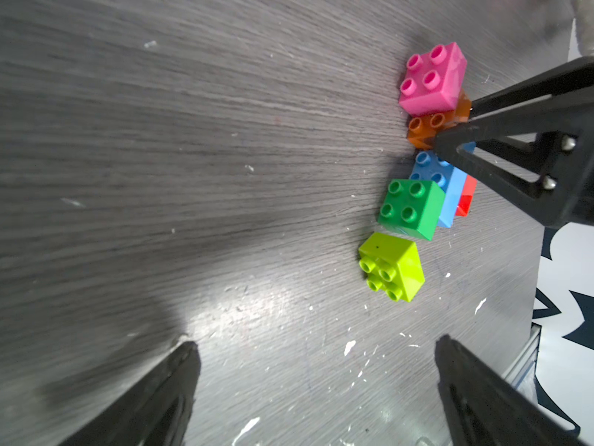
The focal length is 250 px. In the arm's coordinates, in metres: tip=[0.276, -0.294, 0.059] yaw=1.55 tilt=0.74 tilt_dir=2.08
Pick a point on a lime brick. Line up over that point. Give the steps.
Lime brick: pixel (396, 258)
Spot straight below the gripper: (265, 312)
Gap right in the image ≈ 0.068 m
Gap up in the image ≈ 0.020 m
Image right, in the arm's axes = (cos(yaw), sin(yaw)) = (cos(1.55), sin(1.55)) = (0.021, 1.000)
Image up, in the arm's axes = (-sin(yaw), cos(yaw)) = (-1.000, 0.021)
Move = gap right × image right + gap up × image up = 0.068 × (0.021, 1.000) + 0.020 × (-1.000, 0.021) = (-0.019, 0.068) m
Goal = tip + move = (0.276, -0.294) + (-0.019, 0.068) = (0.257, -0.226) m
Distance to move = √((-0.019)² + 0.068²) = 0.071 m
Lined up before the move (within 0.02 m)? 0.071 ≥ 0.02, so no
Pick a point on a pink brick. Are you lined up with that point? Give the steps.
Pink brick: pixel (432, 77)
Spot straight below the gripper: (265, 312)
Gap right in the image ≈ 0.100 m
Gap up in the image ≈ 0.120 m
Image right, in the arm's axes = (cos(yaw), sin(yaw)) = (cos(1.55), sin(1.55)) = (0.021, 1.000)
Image up, in the arm's axes = (-sin(yaw), cos(yaw)) = (-1.000, 0.021)
Move = gap right × image right + gap up × image up = 0.100 × (0.021, 1.000) + 0.120 × (-1.000, 0.021) = (-0.118, 0.103) m
Goal = tip + move = (0.276, -0.294) + (-0.118, 0.103) = (0.158, -0.191) m
Distance to move = √((-0.118)² + 0.103²) = 0.157 m
Lined up (within 0.02 m)? 0.157 ≥ 0.02, so no
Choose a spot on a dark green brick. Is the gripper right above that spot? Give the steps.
Dark green brick: pixel (409, 208)
Spot straight below the gripper: (265, 312)
Gap right in the image ≈ 0.084 m
Gap up in the image ≈ 0.047 m
Image right, in the arm's axes = (cos(yaw), sin(yaw)) = (cos(1.55), sin(1.55)) = (0.021, 1.000)
Image up, in the arm's axes = (-sin(yaw), cos(yaw)) = (-1.000, 0.021)
Move = gap right × image right + gap up × image up = 0.084 × (0.021, 1.000) + 0.047 × (-1.000, 0.021) = (-0.045, 0.085) m
Goal = tip + move = (0.276, -0.294) + (-0.045, 0.085) = (0.231, -0.209) m
Distance to move = √((-0.045)² + 0.085²) = 0.096 m
Lined up (within 0.02 m)? 0.096 ≥ 0.02, so no
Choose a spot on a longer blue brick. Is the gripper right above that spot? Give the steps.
Longer blue brick: pixel (450, 201)
Spot straight below the gripper: (265, 312)
Gap right in the image ≈ 0.118 m
Gap up in the image ≈ 0.049 m
Image right, in the arm's axes = (cos(yaw), sin(yaw)) = (cos(1.55), sin(1.55)) = (0.021, 1.000)
Image up, in the arm's axes = (-sin(yaw), cos(yaw)) = (-1.000, 0.021)
Move = gap right × image right + gap up × image up = 0.118 × (0.021, 1.000) + 0.049 × (-1.000, 0.021) = (-0.047, 0.119) m
Goal = tip + move = (0.276, -0.294) + (-0.047, 0.119) = (0.229, -0.175) m
Distance to move = √((-0.047)² + 0.119²) = 0.128 m
Lined up (within 0.02 m)? 0.128 ≥ 0.02, so no
